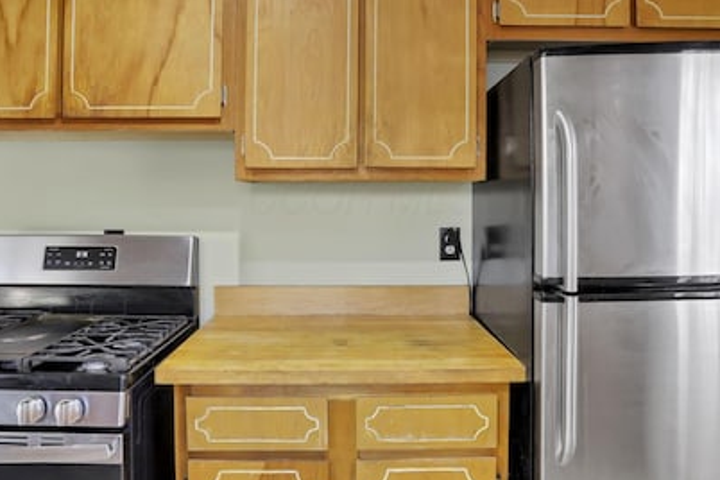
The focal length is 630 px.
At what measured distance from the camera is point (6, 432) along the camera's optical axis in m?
1.51

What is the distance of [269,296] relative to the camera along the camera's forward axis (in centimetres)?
219

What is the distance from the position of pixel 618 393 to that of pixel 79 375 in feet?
4.05

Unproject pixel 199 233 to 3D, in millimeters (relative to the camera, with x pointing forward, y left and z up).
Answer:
(2201, 554, 25)

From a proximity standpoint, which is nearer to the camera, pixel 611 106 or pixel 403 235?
pixel 611 106

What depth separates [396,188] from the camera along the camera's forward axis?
87.1 inches

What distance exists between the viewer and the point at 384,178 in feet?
6.13

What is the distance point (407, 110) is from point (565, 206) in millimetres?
596

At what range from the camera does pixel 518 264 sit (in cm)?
162

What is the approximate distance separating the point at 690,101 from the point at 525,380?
2.42ft

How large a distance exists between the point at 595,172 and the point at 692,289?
1.10 ft

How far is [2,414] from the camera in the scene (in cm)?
151

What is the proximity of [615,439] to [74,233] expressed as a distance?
1.77 metres

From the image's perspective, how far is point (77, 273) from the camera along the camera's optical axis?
213 cm

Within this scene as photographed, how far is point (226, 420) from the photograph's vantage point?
61.4 inches

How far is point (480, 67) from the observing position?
1805 millimetres

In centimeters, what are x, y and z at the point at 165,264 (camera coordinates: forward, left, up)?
(215, 65, -8)

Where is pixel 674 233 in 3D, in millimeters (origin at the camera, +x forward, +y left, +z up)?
(1408, -697, 16)

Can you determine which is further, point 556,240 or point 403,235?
point 403,235

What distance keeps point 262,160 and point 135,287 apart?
68cm

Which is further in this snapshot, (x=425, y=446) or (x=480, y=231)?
(x=480, y=231)
